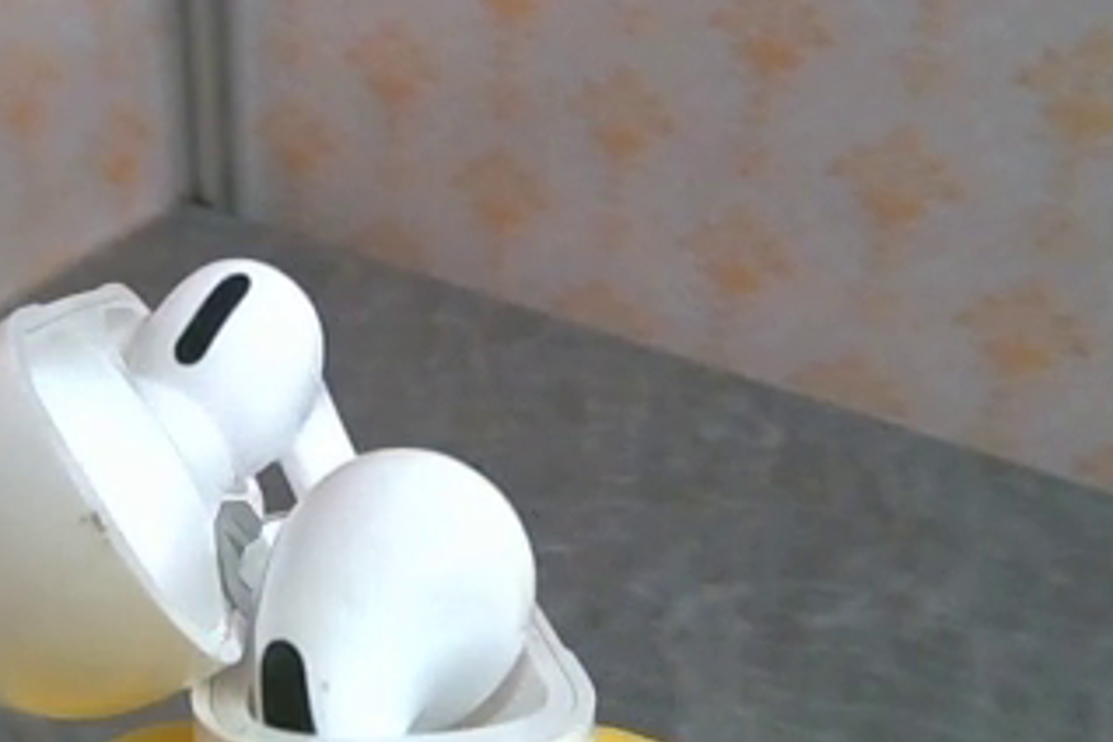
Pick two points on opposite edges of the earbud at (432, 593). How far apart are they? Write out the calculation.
Real size: about 1.5 cm
Endpoints: (260, 593), (533, 593)
Size in pixels = 533 - 260 = 273 px
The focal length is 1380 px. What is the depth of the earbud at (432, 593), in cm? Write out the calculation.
Depth = focal length * real size / size in pixels = 1380 * 1.5 / 273 = 7.6 cm
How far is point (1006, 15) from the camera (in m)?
0.598
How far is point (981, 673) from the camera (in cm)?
50.9
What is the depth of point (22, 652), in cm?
6.4
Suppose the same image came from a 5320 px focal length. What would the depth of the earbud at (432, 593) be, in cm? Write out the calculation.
Depth = focal length * real size / size in pixels = 5320 * 1.5 / 273 = 29.2 cm
